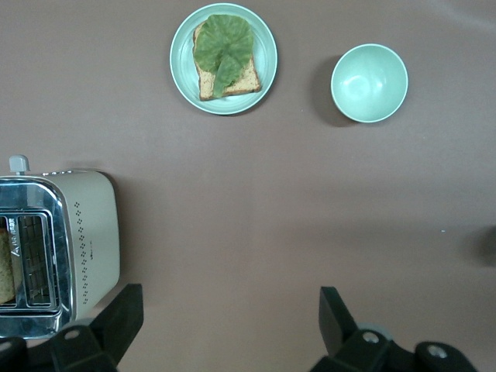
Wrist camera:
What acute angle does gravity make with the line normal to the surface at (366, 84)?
approx. 6 degrees
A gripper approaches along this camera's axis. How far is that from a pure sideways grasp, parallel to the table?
approx. 84 degrees
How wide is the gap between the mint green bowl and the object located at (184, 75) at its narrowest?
approx. 9.9cm
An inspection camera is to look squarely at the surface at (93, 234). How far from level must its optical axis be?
approx. 0 degrees
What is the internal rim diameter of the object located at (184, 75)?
approx. 18.9cm
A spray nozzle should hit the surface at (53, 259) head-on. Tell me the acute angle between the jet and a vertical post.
approx. 8 degrees
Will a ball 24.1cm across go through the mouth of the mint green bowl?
no
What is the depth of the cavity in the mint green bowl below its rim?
approx. 4.3cm
